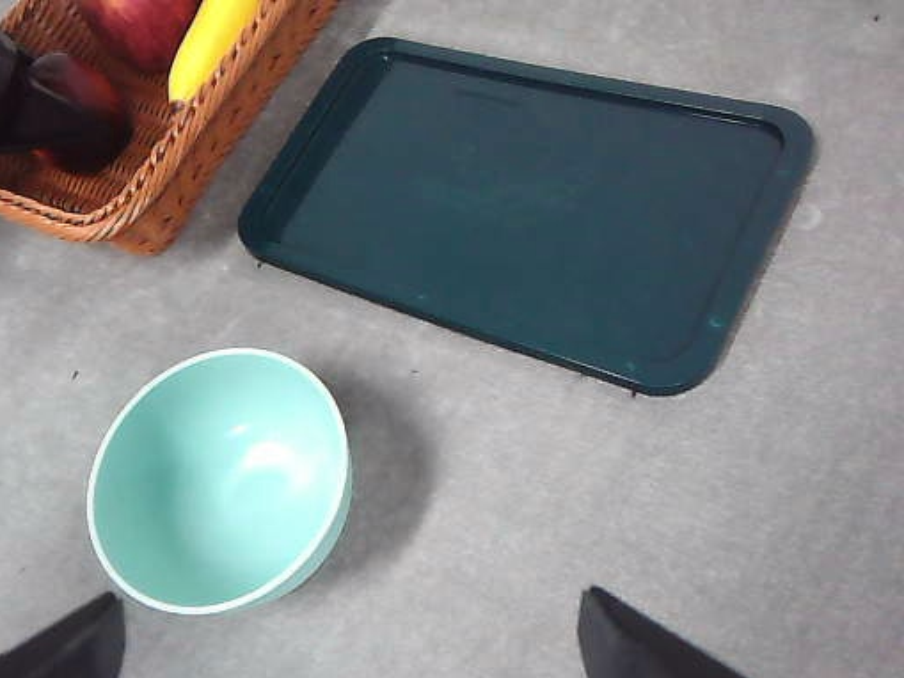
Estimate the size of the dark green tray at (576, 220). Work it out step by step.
True size ≈ 26.5 cm
Opposite edges: (307, 115), (758, 266)
Size in pixels = √((758 − 307)² + (266 − 115)²) = 476 px
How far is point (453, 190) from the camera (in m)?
0.43
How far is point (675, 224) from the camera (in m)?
0.38
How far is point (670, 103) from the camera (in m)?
0.41
